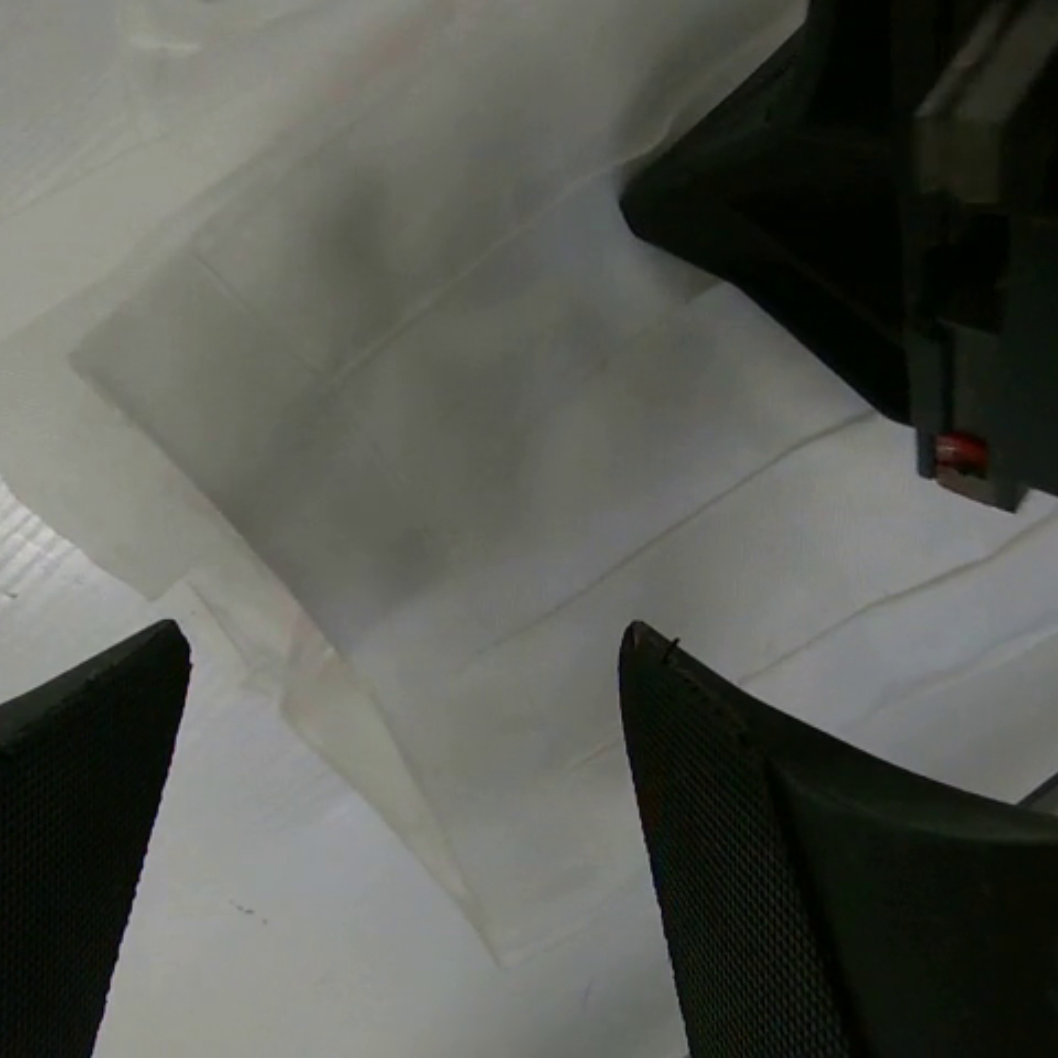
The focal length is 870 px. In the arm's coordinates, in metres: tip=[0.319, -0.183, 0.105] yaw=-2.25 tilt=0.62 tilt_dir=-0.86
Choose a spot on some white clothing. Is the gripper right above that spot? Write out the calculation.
White clothing: pixel (455, 488)
Spot straight below the gripper: (369, 505)
Gap right in the picture ≈ 0.023 m
Gap up in the picture ≈ 0.005 m
Picture right, in the arm's axes = (cos(yaw), sin(yaw)) = (cos(-2.25), sin(-2.25)) = (-0.628, -0.778)
Picture up, in the arm's axes = (-sin(yaw), cos(yaw)) = (0.778, -0.628)
Move = gap right × picture right + gap up × picture up = 0.023 × (-0.628, -0.778) + 0.005 × (0.778, -0.628) = (-0.011, -0.021) m
Goal = tip + move = (0.319, -0.183) + (-0.011, -0.021) = (0.308, -0.204) m
Distance to move = √((-0.011)² + (-0.021)²) = 0.024 m
Lined up (within 0.02 m)? 0.024 ≥ 0.02, so no
